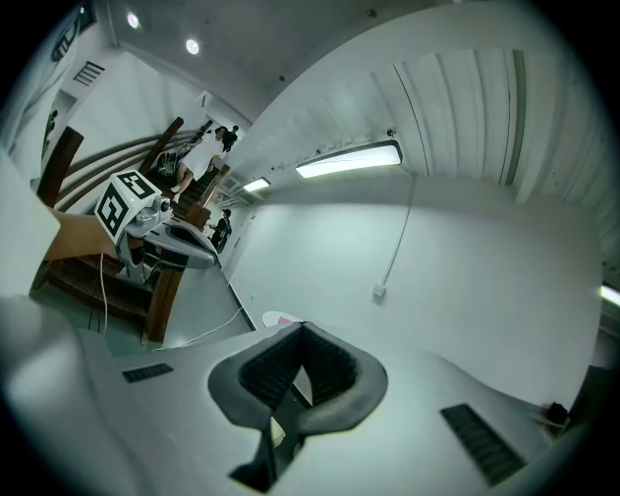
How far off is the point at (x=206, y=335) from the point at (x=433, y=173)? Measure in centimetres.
301.6 centimetres
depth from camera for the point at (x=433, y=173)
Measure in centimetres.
115.8 centimetres
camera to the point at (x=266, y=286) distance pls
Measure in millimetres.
2159 millimetres
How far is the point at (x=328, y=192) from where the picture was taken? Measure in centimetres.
215.5 centimetres
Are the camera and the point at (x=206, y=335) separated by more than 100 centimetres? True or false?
true
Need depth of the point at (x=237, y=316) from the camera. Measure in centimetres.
213.2 centimetres
